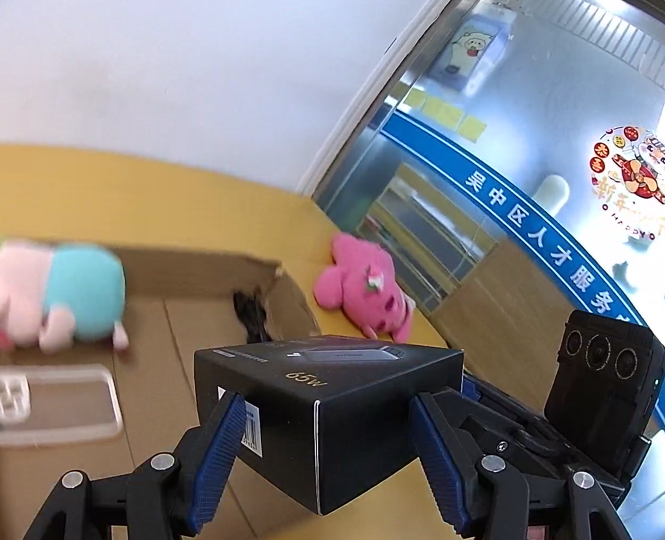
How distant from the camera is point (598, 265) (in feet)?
1.962

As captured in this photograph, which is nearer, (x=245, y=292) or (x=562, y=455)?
(x=562, y=455)

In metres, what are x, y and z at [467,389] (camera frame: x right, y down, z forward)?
(0.084, 0.072, 0.181)

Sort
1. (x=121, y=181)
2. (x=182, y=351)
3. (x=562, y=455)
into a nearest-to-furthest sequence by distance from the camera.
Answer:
1. (x=562, y=455)
2. (x=182, y=351)
3. (x=121, y=181)

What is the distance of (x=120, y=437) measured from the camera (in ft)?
0.777

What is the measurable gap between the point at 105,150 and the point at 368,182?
830 mm

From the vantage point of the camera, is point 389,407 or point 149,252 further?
point 149,252

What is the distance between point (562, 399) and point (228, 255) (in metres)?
0.428

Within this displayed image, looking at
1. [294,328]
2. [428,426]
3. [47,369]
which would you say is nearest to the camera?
[428,426]

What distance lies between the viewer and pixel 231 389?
0.118m

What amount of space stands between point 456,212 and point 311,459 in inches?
35.34

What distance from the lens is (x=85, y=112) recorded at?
1.813 ft

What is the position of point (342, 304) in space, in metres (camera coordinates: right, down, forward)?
(0.021, 0.068, 0.648)

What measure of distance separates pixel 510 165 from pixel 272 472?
922 millimetres

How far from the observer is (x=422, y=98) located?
0.961m

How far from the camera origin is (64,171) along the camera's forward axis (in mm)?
506

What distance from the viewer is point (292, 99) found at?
87.0cm

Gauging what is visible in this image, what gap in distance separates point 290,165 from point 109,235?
691mm

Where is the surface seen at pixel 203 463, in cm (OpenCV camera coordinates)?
(-3.3, 4.8, 6.8)

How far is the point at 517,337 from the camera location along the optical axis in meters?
0.735

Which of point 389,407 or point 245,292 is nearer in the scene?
point 389,407

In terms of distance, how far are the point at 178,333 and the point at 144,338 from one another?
0.049 meters

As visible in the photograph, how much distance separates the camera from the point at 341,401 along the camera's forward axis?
0.093 meters
